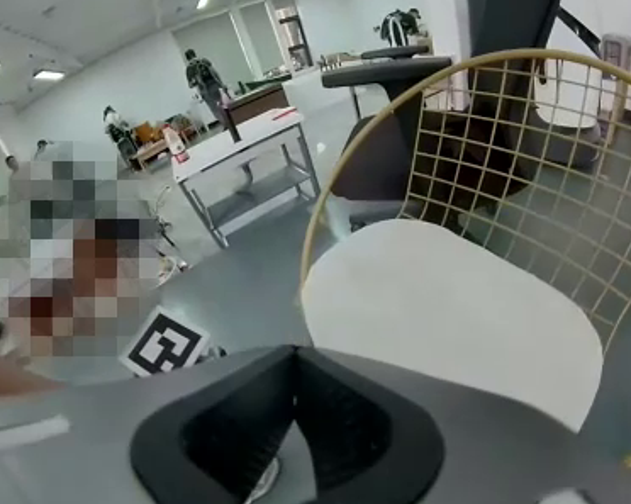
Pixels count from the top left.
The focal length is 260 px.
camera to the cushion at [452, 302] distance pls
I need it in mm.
It's roughly 323 millimeters from the lens.
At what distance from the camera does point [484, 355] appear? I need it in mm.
The depth is 264 millimeters.
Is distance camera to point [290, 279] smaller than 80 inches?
Yes
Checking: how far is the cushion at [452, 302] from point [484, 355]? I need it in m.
They're about 0.080 meters apart.
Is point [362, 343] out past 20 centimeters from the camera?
Yes
